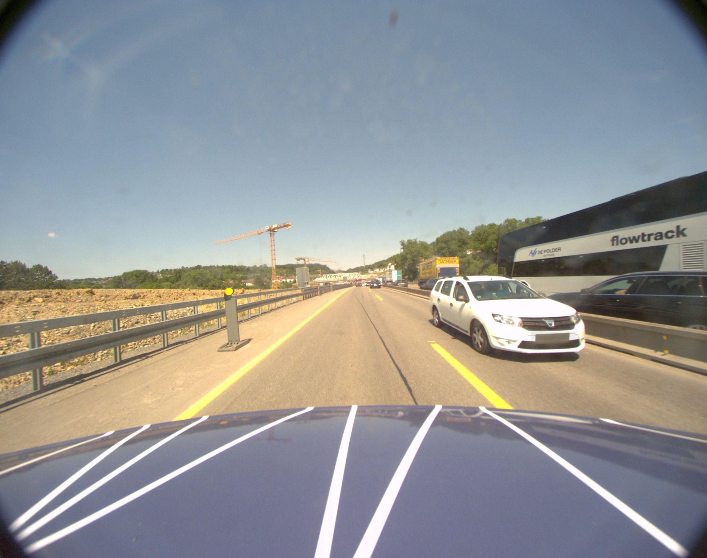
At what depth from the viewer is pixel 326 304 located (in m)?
17.4

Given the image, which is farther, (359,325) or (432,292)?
(359,325)

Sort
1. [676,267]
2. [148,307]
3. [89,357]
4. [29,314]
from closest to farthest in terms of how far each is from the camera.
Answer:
[89,357], [676,267], [29,314], [148,307]

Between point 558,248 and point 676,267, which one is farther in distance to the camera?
point 558,248

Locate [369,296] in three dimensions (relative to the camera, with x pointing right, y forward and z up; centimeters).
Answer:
(138, 2328, -138)

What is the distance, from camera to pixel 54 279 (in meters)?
64.1

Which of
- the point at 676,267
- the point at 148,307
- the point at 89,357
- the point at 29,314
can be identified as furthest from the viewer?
the point at 148,307

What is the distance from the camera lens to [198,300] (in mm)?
18889

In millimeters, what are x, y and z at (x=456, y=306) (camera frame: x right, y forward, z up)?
(2514, 6160, -611)

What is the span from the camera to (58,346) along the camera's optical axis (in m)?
8.67

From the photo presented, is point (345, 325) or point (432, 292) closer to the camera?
point (432, 292)

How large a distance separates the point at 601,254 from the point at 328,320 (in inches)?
401

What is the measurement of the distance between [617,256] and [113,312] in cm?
2062

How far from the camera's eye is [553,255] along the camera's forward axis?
1078 cm

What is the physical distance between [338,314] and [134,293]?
13.4 meters

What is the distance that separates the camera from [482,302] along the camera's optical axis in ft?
20.5

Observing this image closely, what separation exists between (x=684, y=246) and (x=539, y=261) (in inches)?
203

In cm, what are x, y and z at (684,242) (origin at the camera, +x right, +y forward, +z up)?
(856, 644, 102)

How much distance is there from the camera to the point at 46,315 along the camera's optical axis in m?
9.43

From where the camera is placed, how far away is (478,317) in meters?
5.71

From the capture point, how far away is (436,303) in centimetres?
728

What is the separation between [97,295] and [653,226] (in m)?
23.1

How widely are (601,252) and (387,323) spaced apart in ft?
25.8
